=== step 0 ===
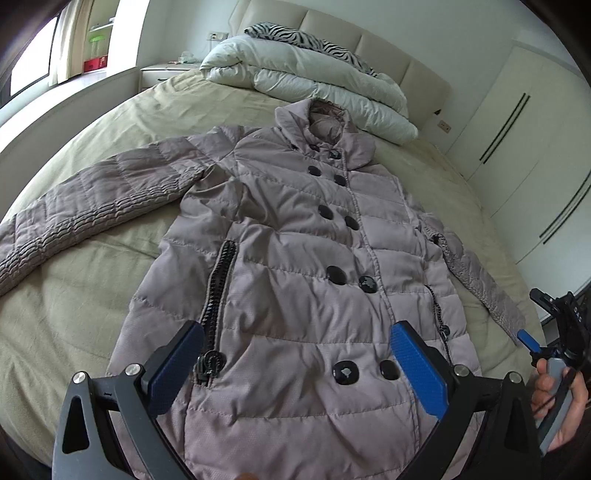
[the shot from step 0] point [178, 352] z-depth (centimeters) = 7.9
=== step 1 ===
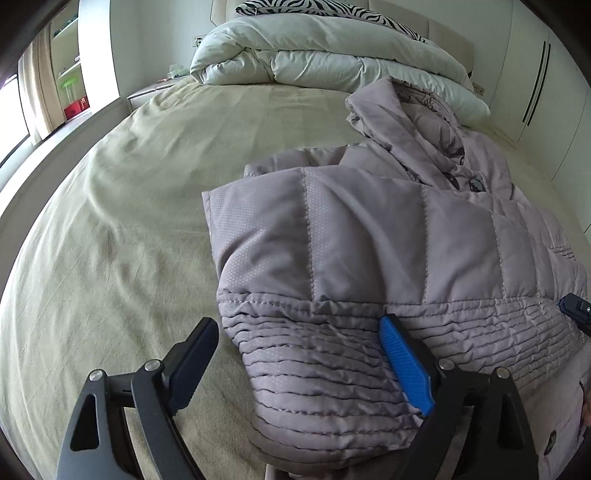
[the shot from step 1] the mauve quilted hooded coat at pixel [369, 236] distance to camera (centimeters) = 10.8
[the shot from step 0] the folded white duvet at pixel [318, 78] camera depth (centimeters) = 67.4
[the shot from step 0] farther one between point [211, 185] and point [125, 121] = point [125, 121]
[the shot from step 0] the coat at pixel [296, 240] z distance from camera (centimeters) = 26.6
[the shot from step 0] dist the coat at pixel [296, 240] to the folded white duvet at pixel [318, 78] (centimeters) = 78.7
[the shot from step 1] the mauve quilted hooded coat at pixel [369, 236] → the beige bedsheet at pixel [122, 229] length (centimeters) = 19.1
